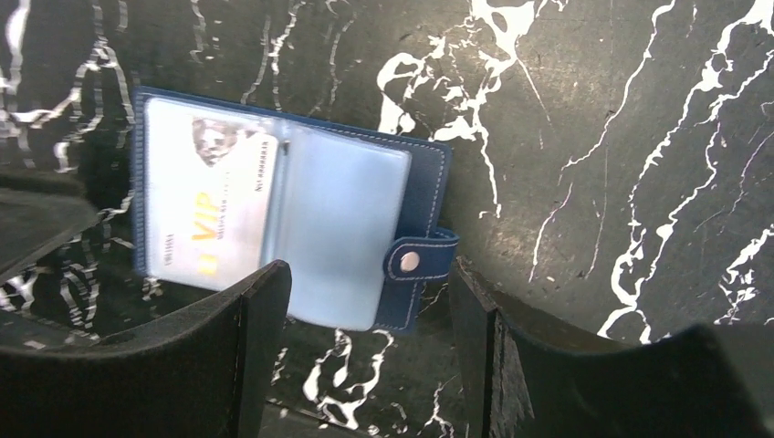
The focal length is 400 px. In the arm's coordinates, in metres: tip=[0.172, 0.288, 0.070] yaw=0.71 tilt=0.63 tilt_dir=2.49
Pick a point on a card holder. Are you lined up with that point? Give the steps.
Card holder: pixel (350, 210)
Spot straight below the gripper: (381, 240)
Gap right in the image ≈ -0.014 m
Gap up in the image ≈ 0.015 m
Image right, in the arm's axes = (cos(yaw), sin(yaw)) = (cos(0.71), sin(0.71)) = (0.758, 0.652)
Image up, in the arm's axes = (-sin(yaw), cos(yaw)) = (-0.652, 0.758)
Move = gap right × image right + gap up × image up = -0.014 × (0.758, 0.652) + 0.015 × (-0.652, 0.758) = (-0.020, 0.002) m
Target = tip + move = (0.172, 0.288) + (-0.020, 0.002) = (0.152, 0.290) m
Length of the move = √((-0.020)² + 0.002²) = 0.02010 m
Lined up (within 0.02 m)? 0.02010 ≥ 0.02, so no
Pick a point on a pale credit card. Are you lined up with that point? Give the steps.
Pale credit card: pixel (211, 148)
Spot straight below the gripper: (381, 240)
Gap right in the image ≈ -0.083 m
Gap up in the image ≈ 0.041 m
Image right, in the arm's axes = (cos(yaw), sin(yaw)) = (cos(0.71), sin(0.71)) = (0.758, 0.652)
Image up, in the arm's axes = (-sin(yaw), cos(yaw)) = (-0.652, 0.758)
Move = gap right × image right + gap up × image up = -0.083 × (0.758, 0.652) + 0.041 × (-0.652, 0.758) = (-0.090, -0.023) m
Target = tip + move = (0.172, 0.288) + (-0.090, -0.023) = (0.082, 0.265) m
Length of the move = √((-0.090)² + (-0.023)²) = 0.093 m
Lined up (within 0.02 m)? 0.093 ≥ 0.02, so no
